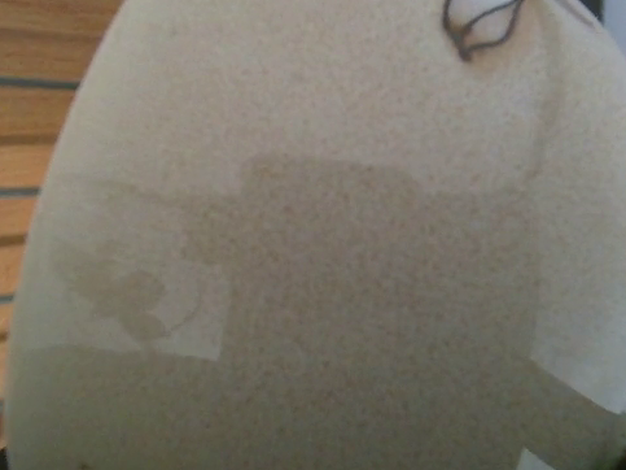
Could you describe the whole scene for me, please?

A glossy, cream-coloured object with fine speckles and a curved outline fills most of the view, and part of a dark line drawing is visible near its top. Darker and lighter reflected shapes cover its lower half. Brown, wood-like slats with dark gaps between them can be seen along the left side.

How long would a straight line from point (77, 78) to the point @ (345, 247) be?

14.0 cm.

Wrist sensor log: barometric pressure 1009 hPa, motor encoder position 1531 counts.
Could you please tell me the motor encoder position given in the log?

The motor encoder position is 1531 counts.

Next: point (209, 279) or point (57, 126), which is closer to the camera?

Point (209, 279).

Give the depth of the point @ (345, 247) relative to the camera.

6.0 cm.

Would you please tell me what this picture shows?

It shows a close-up of a smooth, speckled beige surface with a rounded edge and faint reflections, in front of brown slats.

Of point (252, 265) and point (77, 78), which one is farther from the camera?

Point (77, 78).

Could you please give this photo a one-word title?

Reflection

